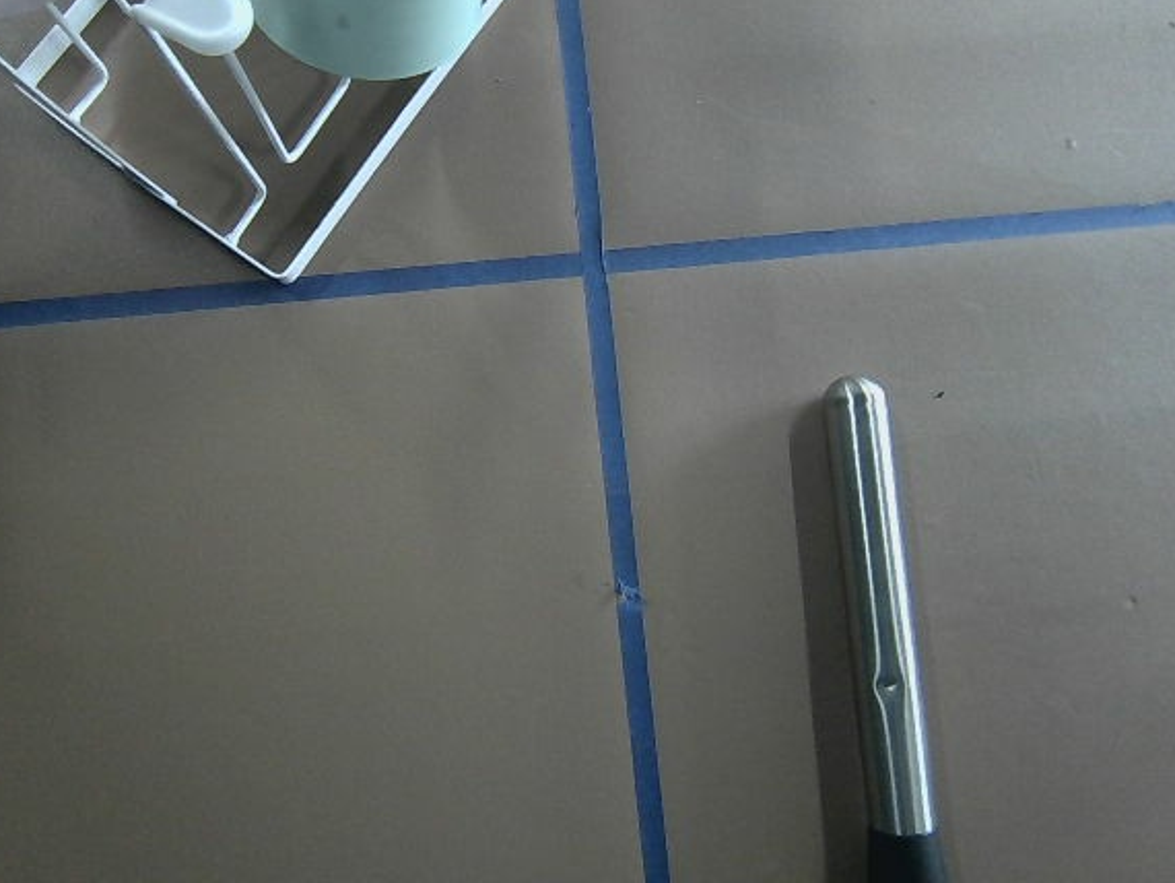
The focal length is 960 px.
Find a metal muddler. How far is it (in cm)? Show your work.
Location: (905, 853)
Edges: (852, 634), (913, 628)
Size in pixels = √((913 - 852)² + (634 - 628)²) = 61 px
Real size ≈ 2.3 cm
Depth = focal length × real size / size in pixels = 960 × 2.3 / 61 = 36.2 cm
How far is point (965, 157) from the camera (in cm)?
40.1
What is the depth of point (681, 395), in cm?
38.8
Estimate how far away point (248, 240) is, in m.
0.38
